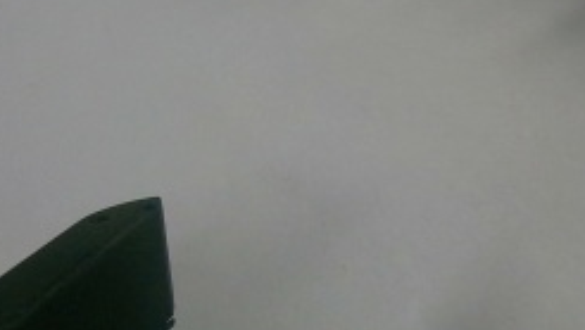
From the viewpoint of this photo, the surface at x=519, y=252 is 177 mm away.
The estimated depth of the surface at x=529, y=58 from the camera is 262 mm.
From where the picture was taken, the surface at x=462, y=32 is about 270 mm away.
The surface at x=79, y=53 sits 225 mm from the camera.
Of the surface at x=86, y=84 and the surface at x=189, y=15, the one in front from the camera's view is the surface at x=86, y=84.
